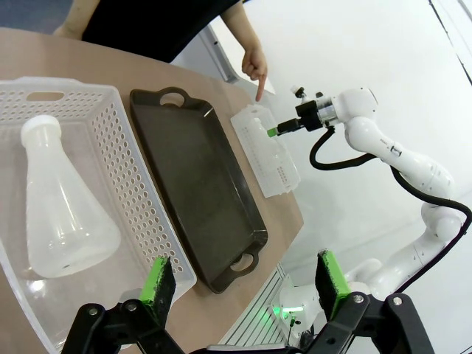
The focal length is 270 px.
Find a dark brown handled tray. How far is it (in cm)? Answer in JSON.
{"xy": [199, 192], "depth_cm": 52.9}
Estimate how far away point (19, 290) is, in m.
0.151
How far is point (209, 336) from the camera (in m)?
0.397
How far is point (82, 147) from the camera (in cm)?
33.6
